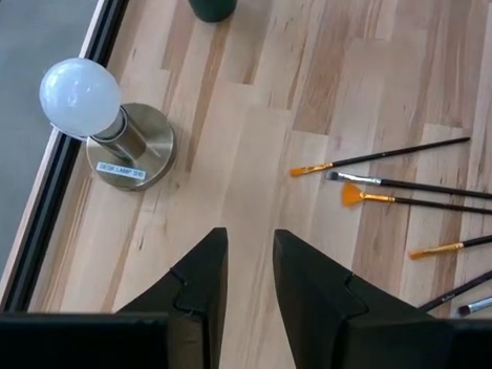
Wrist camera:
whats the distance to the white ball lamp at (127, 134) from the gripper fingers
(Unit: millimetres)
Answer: 236 millimetres.
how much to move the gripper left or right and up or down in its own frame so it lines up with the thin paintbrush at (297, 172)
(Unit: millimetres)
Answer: Right: 69 millimetres, then down: 44 millimetres.
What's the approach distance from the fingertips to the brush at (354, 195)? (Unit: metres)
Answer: 0.215 metres.
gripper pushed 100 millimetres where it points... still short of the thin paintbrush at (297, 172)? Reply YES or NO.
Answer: YES.
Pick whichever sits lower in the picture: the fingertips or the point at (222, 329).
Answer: The point at (222, 329).
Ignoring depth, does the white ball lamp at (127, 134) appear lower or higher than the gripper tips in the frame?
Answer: Higher.
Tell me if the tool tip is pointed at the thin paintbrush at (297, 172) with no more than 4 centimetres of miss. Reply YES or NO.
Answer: NO.
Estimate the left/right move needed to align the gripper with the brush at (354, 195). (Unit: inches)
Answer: Right: 4.8 inches.
